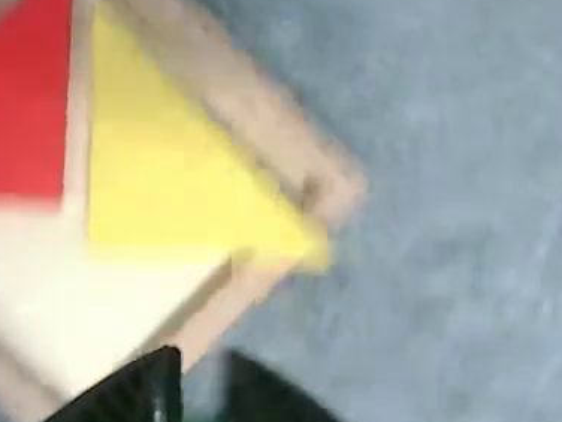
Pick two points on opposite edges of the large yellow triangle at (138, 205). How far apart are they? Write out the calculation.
Real size: about 5.3 cm
Endpoints: (89, 253), (221, 127)
Size in the image = sqrt((221 - 89)^2 + (253 - 127)^2) = 182 px
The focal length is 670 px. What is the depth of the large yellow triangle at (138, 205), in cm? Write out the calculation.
Distance from the camera = focal length * real size / size in the image = 670 * 5.3 / 182 = 19.5 cm
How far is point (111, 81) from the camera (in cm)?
18.6
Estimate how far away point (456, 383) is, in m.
0.21
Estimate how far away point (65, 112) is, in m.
0.19
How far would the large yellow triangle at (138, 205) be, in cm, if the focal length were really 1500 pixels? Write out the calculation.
Distance from the camera = focal length * real size / size in the image = 1500 * 5.3 / 182 = 43.7 cm
